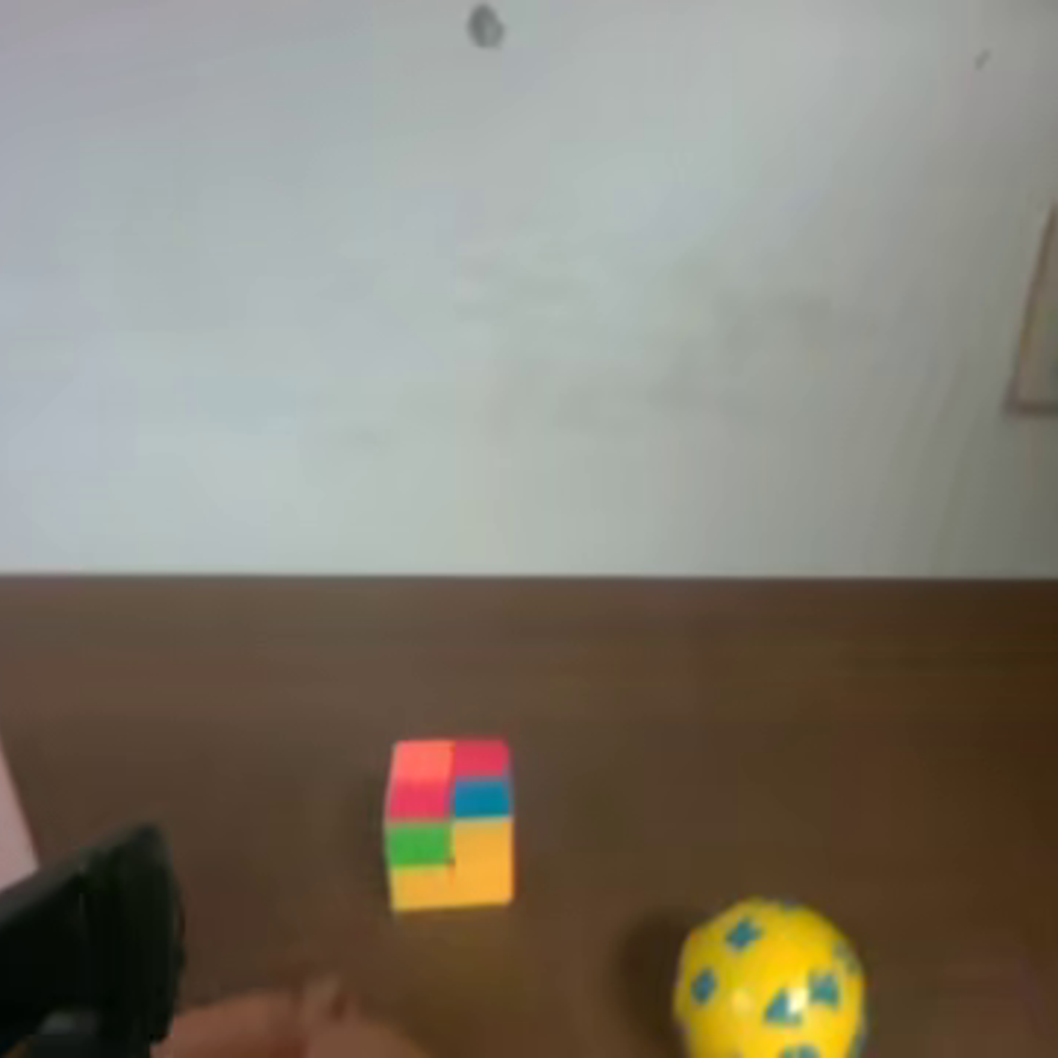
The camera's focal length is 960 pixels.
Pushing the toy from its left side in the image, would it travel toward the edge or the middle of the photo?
the edge

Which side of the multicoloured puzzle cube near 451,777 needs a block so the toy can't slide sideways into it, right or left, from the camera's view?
right

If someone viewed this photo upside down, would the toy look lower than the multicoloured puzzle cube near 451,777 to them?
no

